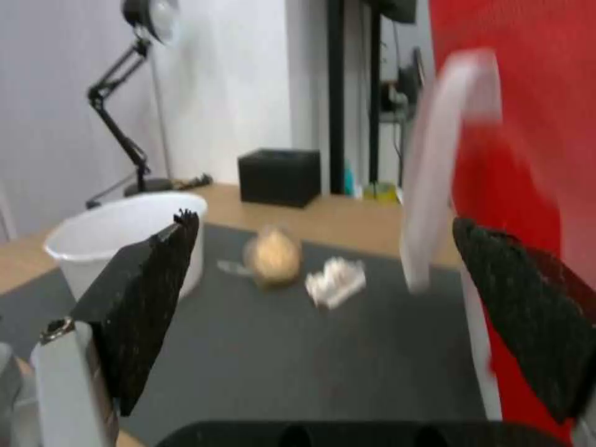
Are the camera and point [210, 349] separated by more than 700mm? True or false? false
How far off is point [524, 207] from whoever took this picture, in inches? 5.5in.
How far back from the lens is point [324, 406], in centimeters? About 31.0cm from the camera.
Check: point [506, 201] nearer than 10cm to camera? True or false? false
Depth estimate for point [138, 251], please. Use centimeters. Approximately 9.2cm.
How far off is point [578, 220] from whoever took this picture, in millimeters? Roughly 119mm.
